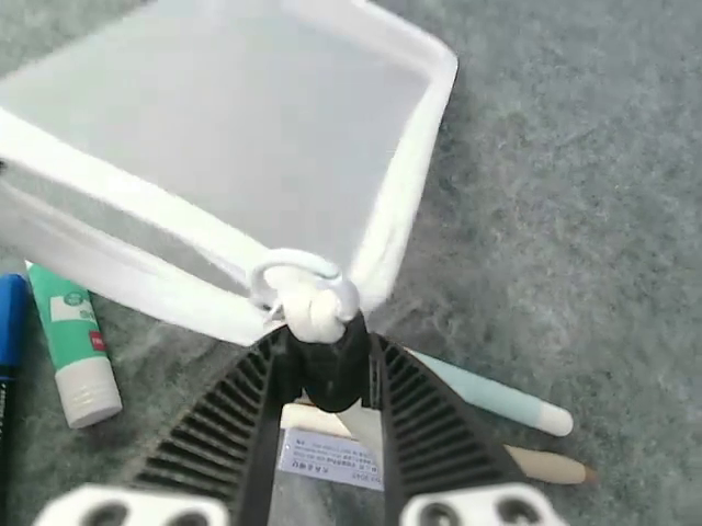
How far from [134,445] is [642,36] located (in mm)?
344

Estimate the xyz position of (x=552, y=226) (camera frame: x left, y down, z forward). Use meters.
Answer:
(-0.094, -0.019, 0.245)

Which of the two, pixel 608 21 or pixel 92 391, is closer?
pixel 92 391

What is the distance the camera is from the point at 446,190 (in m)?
0.25

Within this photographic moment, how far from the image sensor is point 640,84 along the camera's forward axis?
27.9cm

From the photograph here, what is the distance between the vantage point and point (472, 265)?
0.774 ft

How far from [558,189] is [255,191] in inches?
5.97

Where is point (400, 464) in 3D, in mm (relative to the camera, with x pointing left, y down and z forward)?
(-7, 35, 87)

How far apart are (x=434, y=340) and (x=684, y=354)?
0.372 ft

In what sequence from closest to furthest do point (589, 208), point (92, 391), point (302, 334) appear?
point (302, 334) → point (92, 391) → point (589, 208)

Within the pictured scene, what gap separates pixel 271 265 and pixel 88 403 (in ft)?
0.41

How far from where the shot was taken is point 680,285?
0.775ft

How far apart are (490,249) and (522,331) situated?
0.04 m

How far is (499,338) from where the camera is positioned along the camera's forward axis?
0.22 meters

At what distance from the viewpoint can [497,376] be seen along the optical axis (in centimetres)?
21.7

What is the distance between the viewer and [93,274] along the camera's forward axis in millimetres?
132

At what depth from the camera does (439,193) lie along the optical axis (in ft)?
0.82

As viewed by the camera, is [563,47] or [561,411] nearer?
[561,411]

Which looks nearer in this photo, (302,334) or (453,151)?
(302,334)

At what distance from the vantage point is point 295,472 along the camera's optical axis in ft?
0.66

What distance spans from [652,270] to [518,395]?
0.317 feet

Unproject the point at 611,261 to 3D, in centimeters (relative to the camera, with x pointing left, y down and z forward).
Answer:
(-12.0, -0.1, 23.9)

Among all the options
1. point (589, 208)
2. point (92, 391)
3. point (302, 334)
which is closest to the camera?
point (302, 334)
